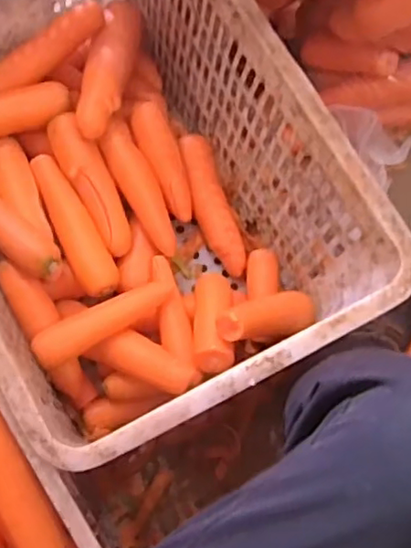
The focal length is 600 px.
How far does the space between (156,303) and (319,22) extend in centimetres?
38.7

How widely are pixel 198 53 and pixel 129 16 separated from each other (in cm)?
12.1

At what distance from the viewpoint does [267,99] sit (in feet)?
2.002

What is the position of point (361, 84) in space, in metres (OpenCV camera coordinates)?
(0.178, -0.222, 0.771)

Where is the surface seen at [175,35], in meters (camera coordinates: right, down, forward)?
(-0.040, -0.275, 0.723)

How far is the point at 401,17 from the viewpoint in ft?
2.102

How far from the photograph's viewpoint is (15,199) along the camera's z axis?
2.277 ft

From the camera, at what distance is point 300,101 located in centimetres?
56.6

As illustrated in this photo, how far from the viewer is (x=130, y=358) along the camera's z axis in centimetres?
64.1

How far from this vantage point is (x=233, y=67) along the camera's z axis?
63.5 cm

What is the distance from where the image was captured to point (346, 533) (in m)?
0.329

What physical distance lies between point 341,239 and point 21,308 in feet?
1.122

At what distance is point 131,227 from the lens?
0.728 meters

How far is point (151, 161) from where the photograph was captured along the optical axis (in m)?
0.737

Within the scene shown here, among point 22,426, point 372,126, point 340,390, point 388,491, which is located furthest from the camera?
point 372,126

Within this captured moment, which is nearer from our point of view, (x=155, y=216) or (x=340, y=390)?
(x=340, y=390)

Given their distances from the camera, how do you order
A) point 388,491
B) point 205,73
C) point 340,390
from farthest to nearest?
point 205,73
point 340,390
point 388,491

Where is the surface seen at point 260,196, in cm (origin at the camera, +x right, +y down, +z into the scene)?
(5.9, -8.7, 72.4)

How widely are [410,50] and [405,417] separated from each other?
50.9 centimetres

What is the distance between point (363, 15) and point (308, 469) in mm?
483

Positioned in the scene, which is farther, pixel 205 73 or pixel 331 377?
pixel 205 73

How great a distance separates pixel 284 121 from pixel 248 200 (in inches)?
6.81

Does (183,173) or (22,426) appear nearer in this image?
(22,426)
